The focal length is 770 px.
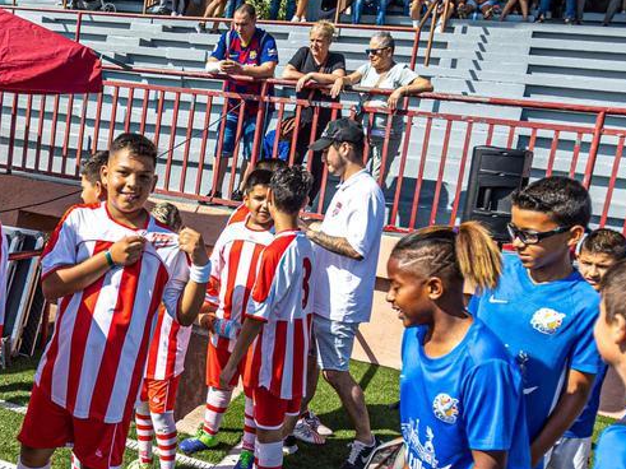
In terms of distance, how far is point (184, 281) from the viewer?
337cm

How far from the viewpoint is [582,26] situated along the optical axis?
13.5 metres

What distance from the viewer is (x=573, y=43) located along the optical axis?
12.8m

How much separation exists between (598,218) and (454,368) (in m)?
6.10

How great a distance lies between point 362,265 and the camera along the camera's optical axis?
5196 millimetres

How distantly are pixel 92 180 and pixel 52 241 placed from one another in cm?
40

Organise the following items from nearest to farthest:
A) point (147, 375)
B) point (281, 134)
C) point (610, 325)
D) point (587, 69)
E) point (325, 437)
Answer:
1. point (610, 325)
2. point (147, 375)
3. point (325, 437)
4. point (281, 134)
5. point (587, 69)

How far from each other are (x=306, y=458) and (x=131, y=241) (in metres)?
2.85

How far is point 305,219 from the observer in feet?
23.2

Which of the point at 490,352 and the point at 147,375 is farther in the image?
the point at 147,375

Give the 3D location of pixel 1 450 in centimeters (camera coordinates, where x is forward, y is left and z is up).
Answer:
(433, 188, -131)

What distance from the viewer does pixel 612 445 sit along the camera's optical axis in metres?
1.90

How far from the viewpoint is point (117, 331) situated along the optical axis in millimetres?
3156

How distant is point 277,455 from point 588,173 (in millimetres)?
4086

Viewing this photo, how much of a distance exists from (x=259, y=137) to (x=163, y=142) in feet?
9.14

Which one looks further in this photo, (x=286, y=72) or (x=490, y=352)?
(x=286, y=72)

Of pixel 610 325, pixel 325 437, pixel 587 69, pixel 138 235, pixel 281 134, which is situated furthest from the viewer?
pixel 587 69

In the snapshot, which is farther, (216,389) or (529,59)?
(529,59)

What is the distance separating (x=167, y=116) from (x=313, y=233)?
5.73 metres

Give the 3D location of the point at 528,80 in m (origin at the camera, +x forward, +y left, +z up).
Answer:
(12.26, -2.94, 2.14)

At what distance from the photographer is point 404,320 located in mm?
2618

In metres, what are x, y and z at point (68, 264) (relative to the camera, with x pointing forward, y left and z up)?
(3.09, 1.02, -0.12)

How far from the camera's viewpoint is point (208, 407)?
5.27 meters
